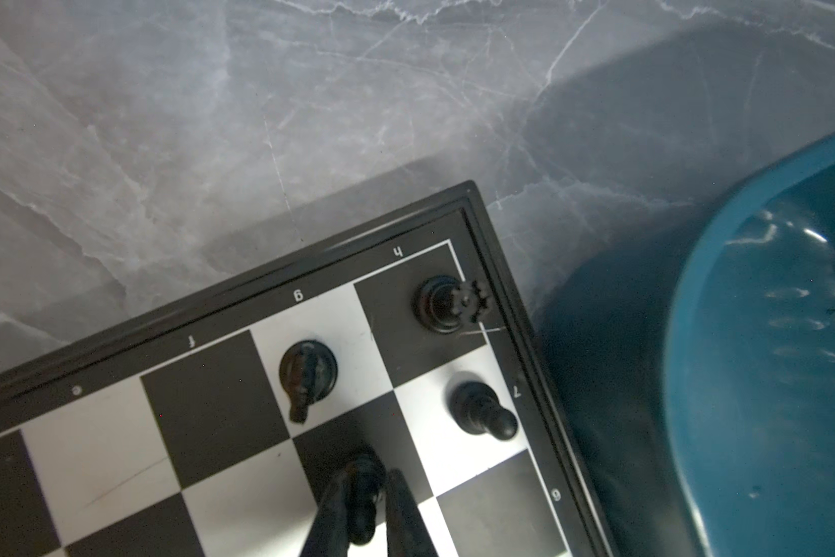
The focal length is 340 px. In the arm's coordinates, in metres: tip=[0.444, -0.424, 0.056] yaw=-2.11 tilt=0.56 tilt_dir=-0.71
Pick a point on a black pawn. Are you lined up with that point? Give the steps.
Black pawn: pixel (364, 493)
Going straight down, the gripper lands at: (367, 493)
Error right in the image: about -0.001 m
Error up in the image: about 0.002 m
Image right, in the arm's axes = (cos(yaw), sin(yaw)) = (cos(-2.11), sin(-2.11)) = (-0.513, -0.858)
Image up, in the arm's axes = (-sin(yaw), cos(yaw)) = (0.858, -0.513)
Move = error right * image right + error up * image up = -0.001 * (-0.513, -0.858) + 0.002 * (0.858, -0.513) = (0.002, 0.000) m
Goal = tip + move = (0.444, -0.424) + (0.002, 0.000) = (0.446, -0.424) m
Length of the move = sqrt(0.002^2 + 0.000^2) = 0.002 m
Lined up (within 0.02 m)? 0.002 < 0.02, so yes
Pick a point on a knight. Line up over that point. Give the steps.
Knight: pixel (308, 372)
Going straight down, the gripper lands at: (367, 493)
Error right in the image: about -0.015 m
Error up in the image: about 0.033 m
Image right, in the arm's axes = (cos(yaw), sin(yaw)) = (cos(-2.11), sin(-2.11)) = (-0.513, -0.858)
Image up, in the arm's axes = (-sin(yaw), cos(yaw)) = (0.858, -0.513)
Move = error right * image right + error up * image up = -0.015 * (-0.513, -0.858) + 0.033 * (0.858, -0.513) = (0.036, -0.004) m
Goal = tip + move = (0.444, -0.424) + (0.036, -0.004) = (0.480, -0.428) m
Length of the move = sqrt(0.036^2 + (-0.004)^2) = 0.036 m
Lined up already (within 0.02 m)? 0.036 >= 0.02, so no
